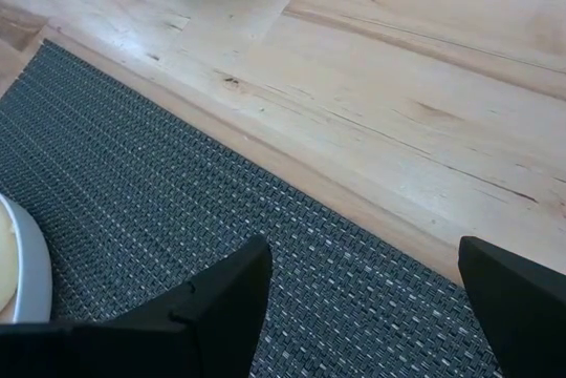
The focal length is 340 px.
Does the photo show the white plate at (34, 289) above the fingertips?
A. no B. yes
A
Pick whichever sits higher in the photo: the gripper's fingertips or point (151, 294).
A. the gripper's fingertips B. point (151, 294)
A
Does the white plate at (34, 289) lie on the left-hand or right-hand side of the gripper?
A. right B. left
B
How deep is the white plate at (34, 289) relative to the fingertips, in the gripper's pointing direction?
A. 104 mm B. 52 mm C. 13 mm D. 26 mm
B
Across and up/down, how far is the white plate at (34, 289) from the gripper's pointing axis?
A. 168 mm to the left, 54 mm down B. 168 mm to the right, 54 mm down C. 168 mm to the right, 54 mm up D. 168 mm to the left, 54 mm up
A
